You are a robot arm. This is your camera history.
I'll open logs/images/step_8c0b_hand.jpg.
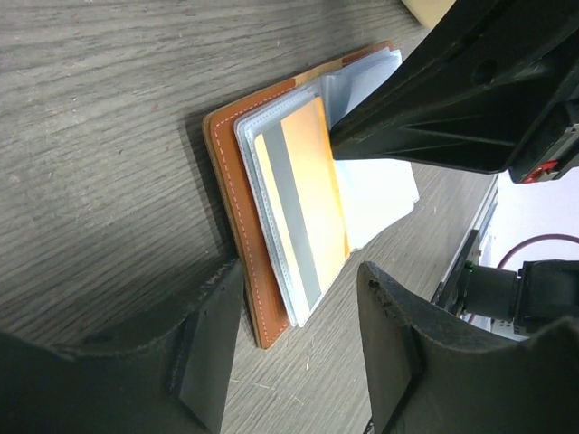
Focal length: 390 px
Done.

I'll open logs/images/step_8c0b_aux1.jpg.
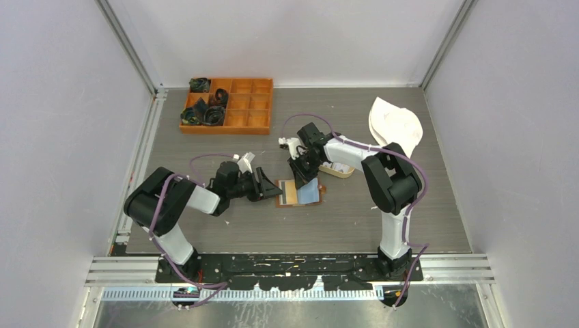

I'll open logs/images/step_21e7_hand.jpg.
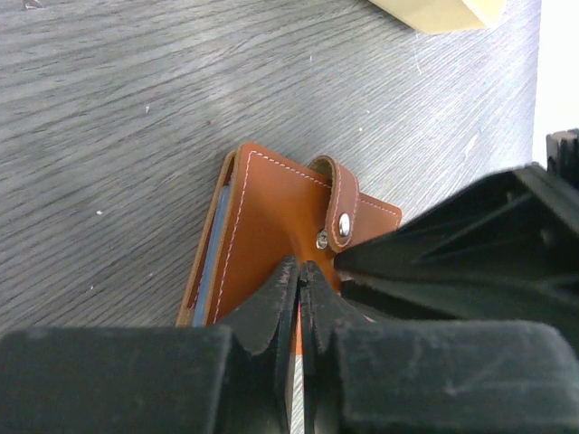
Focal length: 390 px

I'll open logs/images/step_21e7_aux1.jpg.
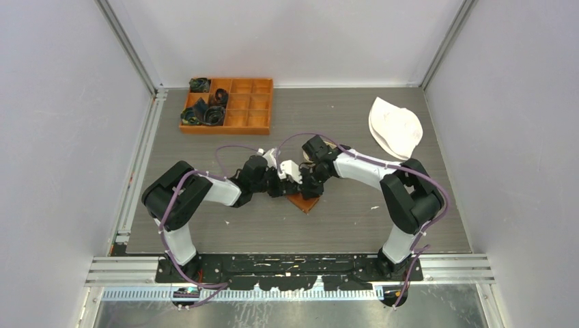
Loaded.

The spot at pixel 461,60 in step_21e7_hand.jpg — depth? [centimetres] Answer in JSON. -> {"result_cm": 29.6}
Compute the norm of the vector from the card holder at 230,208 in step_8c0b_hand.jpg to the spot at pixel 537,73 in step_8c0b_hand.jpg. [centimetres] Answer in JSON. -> {"result_cm": 11.1}
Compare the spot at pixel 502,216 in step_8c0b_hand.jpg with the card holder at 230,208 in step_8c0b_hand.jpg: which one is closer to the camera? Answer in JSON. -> {"result": "card holder at 230,208 in step_8c0b_hand.jpg"}
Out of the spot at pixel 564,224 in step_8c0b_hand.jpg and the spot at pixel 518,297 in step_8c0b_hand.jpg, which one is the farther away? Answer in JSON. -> {"result": "spot at pixel 564,224 in step_8c0b_hand.jpg"}
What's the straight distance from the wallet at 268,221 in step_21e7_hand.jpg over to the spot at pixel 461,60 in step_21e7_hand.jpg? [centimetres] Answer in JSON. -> {"result_cm": 24.3}
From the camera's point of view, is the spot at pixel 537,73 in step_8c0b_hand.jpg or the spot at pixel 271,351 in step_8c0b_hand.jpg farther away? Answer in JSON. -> {"result": "spot at pixel 271,351 in step_8c0b_hand.jpg"}
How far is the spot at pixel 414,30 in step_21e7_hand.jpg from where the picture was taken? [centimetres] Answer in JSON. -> {"result_cm": 23.2}
